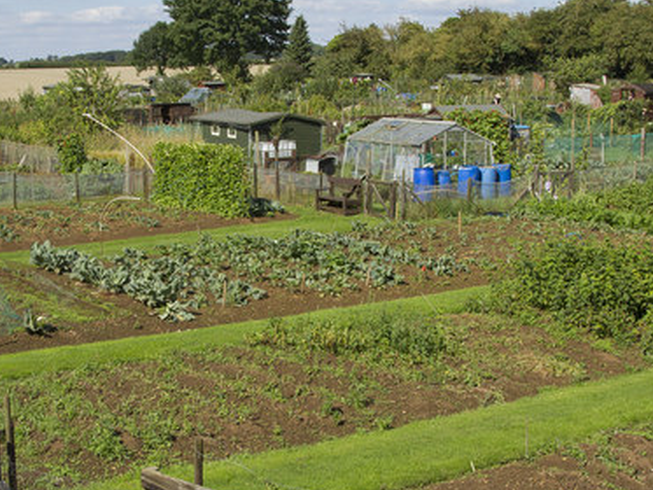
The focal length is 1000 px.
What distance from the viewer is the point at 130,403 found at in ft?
45.6

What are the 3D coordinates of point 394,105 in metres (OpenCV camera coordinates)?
(4.26, -8.74, 63.79)

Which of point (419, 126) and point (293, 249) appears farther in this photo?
point (419, 126)

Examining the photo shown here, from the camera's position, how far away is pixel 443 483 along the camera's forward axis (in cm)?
1199

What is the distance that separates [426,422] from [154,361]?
4506mm

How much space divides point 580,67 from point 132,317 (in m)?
58.8

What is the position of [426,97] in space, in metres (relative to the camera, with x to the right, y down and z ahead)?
(6.96, -10.38, 71.39)

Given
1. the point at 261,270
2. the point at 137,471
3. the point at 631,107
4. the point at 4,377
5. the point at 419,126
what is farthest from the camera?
the point at 631,107

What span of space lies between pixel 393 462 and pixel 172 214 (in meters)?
21.4

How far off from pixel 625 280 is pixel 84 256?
11.8 m

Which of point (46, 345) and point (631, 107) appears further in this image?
point (631, 107)

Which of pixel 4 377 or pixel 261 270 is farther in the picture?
pixel 261 270

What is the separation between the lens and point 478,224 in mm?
30003

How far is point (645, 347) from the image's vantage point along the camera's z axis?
18.2 metres

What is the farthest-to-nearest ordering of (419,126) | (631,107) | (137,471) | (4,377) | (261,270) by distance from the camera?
1. (631,107)
2. (419,126)
3. (261,270)
4. (4,377)
5. (137,471)

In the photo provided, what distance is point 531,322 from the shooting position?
19.6 m

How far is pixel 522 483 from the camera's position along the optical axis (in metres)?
11.9

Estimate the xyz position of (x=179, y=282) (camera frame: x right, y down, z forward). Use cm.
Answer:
(-314, 80, 2124)

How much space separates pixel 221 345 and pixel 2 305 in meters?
4.40

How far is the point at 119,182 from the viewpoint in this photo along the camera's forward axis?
35681 millimetres

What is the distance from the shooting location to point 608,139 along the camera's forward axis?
1923 inches

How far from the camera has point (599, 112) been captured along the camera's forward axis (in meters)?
57.1

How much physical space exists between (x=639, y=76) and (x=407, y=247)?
6120cm
